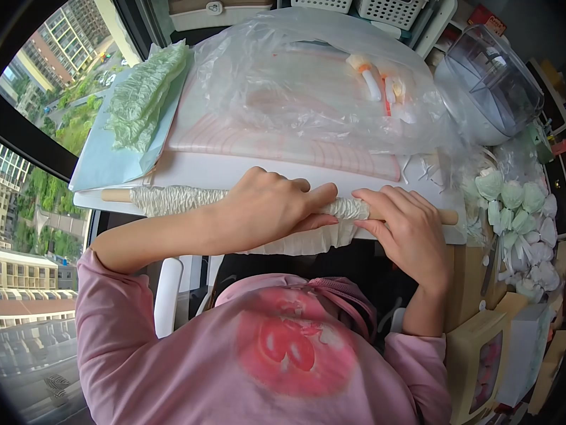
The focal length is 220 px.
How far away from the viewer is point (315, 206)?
0.201 metres

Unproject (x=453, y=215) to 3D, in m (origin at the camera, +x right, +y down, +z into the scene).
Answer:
(0.212, 0.003, 0.211)

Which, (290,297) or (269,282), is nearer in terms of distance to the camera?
(290,297)

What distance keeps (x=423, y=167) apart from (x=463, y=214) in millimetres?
123

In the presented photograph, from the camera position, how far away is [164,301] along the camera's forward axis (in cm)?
38.8

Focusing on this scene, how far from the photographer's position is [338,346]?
228mm

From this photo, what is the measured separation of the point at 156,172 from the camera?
307 mm

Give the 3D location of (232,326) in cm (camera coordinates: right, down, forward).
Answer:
(-6.2, 13.7, 23.3)

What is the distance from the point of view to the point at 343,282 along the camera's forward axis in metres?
0.475

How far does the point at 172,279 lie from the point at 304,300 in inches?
10.91

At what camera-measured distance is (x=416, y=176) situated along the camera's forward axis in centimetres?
32.5

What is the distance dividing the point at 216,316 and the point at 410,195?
0.936ft

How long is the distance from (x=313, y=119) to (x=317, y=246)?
18.2cm

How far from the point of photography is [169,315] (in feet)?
1.244

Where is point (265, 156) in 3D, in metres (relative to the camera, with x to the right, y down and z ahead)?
(-0.025, -0.081, 0.309)

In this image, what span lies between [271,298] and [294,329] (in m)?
0.103

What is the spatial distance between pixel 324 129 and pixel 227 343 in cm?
31.0

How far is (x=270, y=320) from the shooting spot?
256 millimetres

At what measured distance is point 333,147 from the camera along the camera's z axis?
0.320 metres
